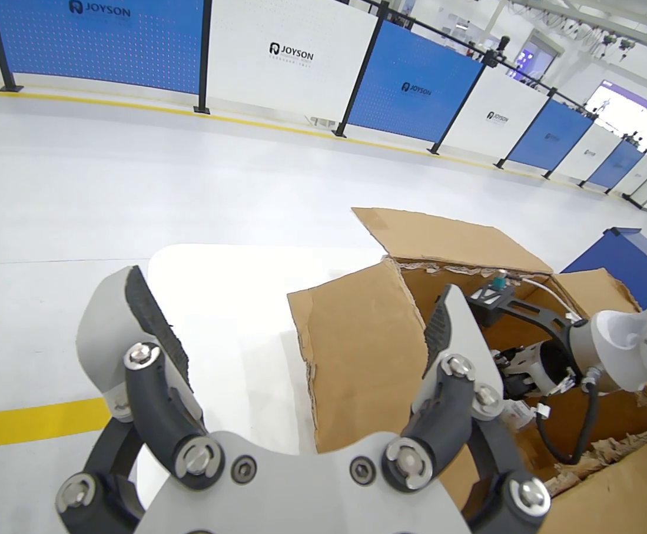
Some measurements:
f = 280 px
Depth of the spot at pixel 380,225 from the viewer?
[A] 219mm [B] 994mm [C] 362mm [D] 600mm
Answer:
C
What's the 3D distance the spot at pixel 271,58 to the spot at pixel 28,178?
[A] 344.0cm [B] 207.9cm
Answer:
B
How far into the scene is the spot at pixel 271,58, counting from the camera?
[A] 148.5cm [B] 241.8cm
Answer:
B
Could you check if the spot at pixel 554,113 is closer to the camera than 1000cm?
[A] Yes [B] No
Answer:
A
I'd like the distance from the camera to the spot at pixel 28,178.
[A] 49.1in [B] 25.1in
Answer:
A
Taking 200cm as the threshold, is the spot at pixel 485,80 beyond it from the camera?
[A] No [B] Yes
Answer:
B
